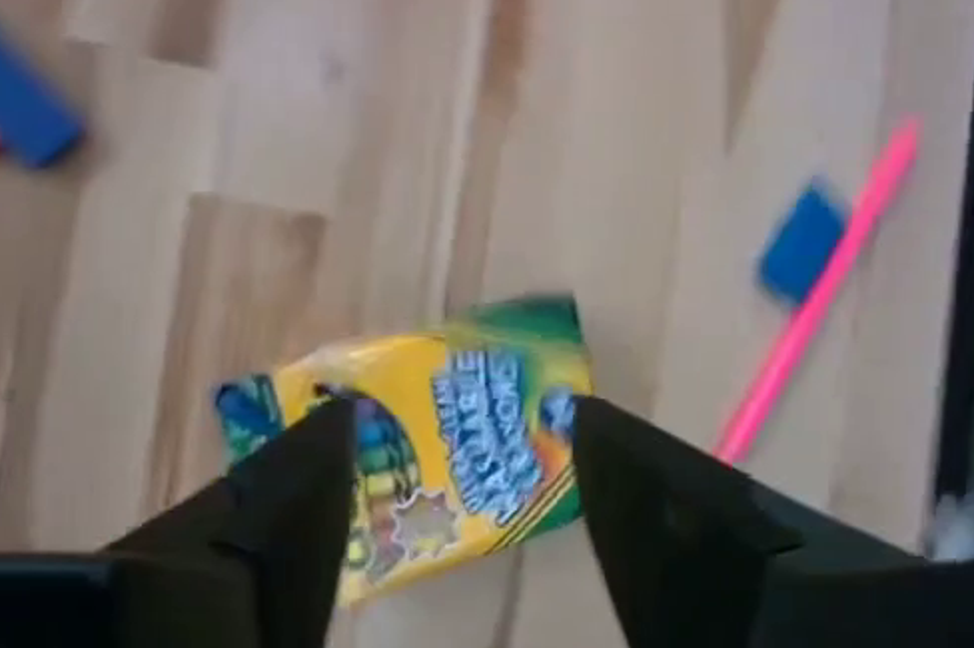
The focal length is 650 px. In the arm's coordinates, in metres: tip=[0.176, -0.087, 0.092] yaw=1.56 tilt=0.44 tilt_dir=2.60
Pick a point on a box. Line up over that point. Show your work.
Box: pixel (434, 441)
Spot straight below the gripper: (384, 388)
Error right in the picture ≈ 0.015 m
Error up in the picture ≈ -0.017 m
Picture right, in the arm's axes = (cos(yaw), sin(yaw)) = (cos(1.56), sin(1.56)) = (0.011, 1.000)
Picture up, in the arm's axes = (-sin(yaw), cos(yaw)) = (-1.000, 0.011)
Move = error right × picture right + error up × picture up = 0.015 × (0.011, 1.000) + (-0.017) × (-1.000, 0.011) = (0.017, 0.015) m
Goal = tip + move = (0.176, -0.087) + (0.017, 0.015) = (0.193, -0.072) m
Length of the move = √(0.017² + 0.015²) = 0.023 m
Lined up already (within 0.02 m)? 0.023 ≥ 0.02, so no
